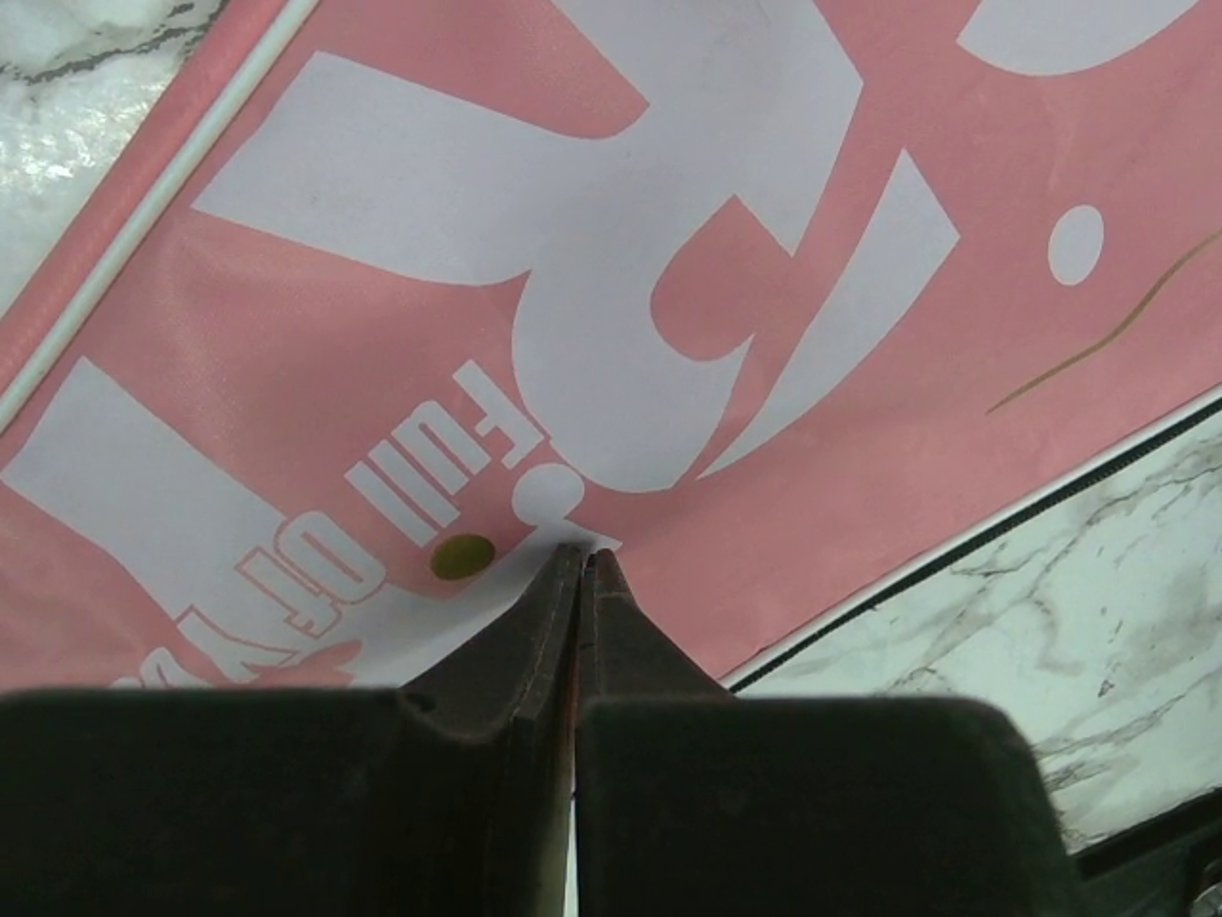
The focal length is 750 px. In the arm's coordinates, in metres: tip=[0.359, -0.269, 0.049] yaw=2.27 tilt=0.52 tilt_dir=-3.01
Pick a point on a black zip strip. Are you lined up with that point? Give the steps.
Black zip strip: pixel (1180, 428)
Where the gripper would land: (573, 540)
Error right in the picture: about 0.164 m
Error up in the picture: about 0.006 m
Picture right, in the arm's axes = (cos(yaw), sin(yaw)) = (cos(2.27), sin(2.27)) = (-0.644, 0.765)
Picture up, in the arm's axes = (-sin(yaw), cos(yaw)) = (-0.765, -0.644)
Move = error right * picture right + error up * picture up = 0.164 * (-0.644, 0.765) + 0.006 * (-0.765, -0.644) = (-0.110, 0.122) m
New position = tip + move = (0.359, -0.269) + (-0.110, 0.122) = (0.249, -0.147) m
Distance to move = sqrt((-0.110)^2 + 0.122^2) = 0.164 m
Lined up (within 0.02 m)? 0.164 >= 0.02, so no
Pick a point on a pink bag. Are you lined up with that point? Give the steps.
Pink bag: pixel (745, 295)
Where the gripper would land: (573, 540)
Error right in the picture: about 0.033 m
Error up in the picture: about 0.050 m
Picture right, in the arm's axes = (cos(yaw), sin(yaw)) = (cos(2.27), sin(2.27)) = (-0.644, 0.765)
Picture up, in the arm's axes = (-sin(yaw), cos(yaw)) = (-0.765, -0.644)
Move = error right * picture right + error up * picture up = 0.033 * (-0.644, 0.765) + 0.050 * (-0.765, -0.644) = (-0.060, -0.007) m
New position = tip + move = (0.359, -0.269) + (-0.060, -0.007) = (0.299, -0.276) m
Distance to move = sqrt((-0.060)^2 + (-0.007)^2) = 0.060 m
Lined up (within 0.02 m)? 0.060 >= 0.02, so no
